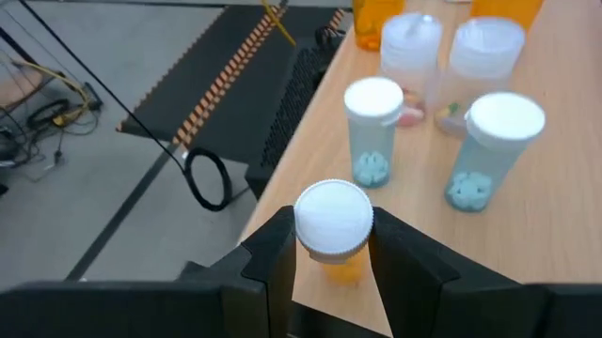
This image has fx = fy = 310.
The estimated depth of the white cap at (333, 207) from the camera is 9.7 cm.
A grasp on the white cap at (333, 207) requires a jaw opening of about 2.5 cm.
